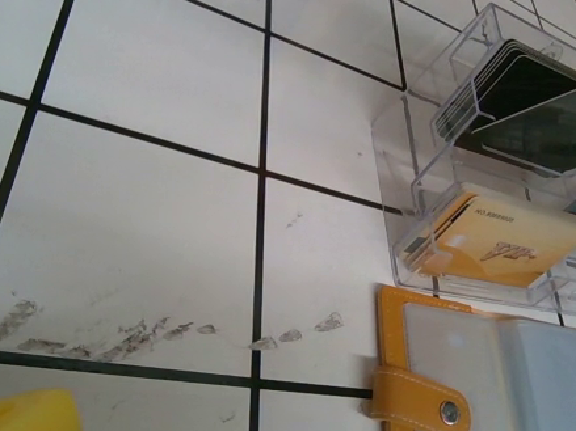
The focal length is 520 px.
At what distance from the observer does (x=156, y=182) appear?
22.2 cm

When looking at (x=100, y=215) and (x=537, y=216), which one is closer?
(x=100, y=215)

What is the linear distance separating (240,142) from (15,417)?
0.608 feet

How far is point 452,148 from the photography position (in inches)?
9.53

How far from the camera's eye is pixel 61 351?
0.573 feet

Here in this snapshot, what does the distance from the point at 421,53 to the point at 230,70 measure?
0.545 ft

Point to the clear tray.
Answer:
(434, 85)

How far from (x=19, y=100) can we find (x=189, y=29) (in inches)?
3.84

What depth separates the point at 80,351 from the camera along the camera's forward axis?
177mm

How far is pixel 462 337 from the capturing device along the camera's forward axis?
9.69 inches

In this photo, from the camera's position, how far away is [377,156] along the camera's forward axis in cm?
29.5

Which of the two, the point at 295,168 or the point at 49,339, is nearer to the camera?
the point at 49,339

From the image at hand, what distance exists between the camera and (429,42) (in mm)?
384

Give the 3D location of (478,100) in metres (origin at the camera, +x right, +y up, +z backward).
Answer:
(0.086, 0.052, -0.229)

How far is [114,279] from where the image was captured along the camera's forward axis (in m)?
0.19

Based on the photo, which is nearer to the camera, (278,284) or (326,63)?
(278,284)

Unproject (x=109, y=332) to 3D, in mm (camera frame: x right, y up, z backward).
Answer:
(-62, -41, -184)

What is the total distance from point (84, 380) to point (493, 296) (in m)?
0.21
